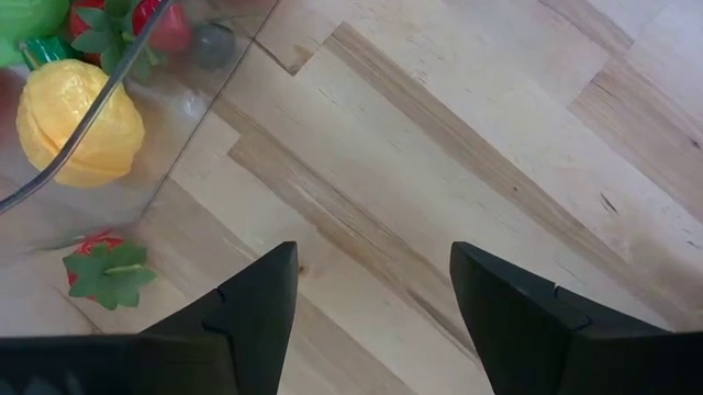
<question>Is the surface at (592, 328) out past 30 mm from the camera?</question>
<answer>yes</answer>
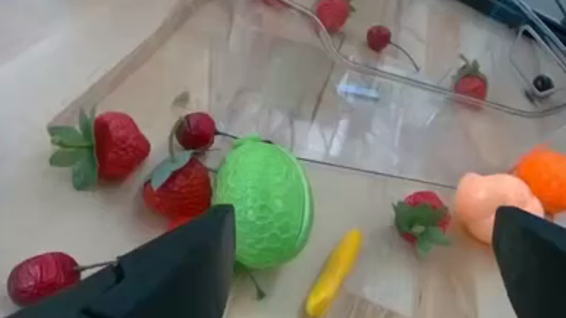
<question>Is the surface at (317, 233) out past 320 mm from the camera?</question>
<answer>no</answer>
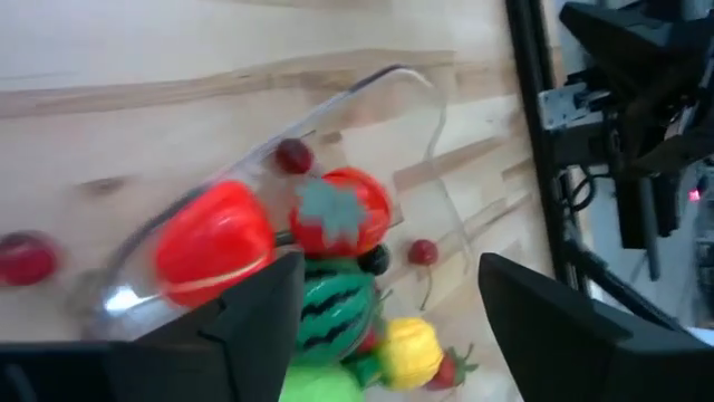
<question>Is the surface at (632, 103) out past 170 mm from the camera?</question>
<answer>yes</answer>
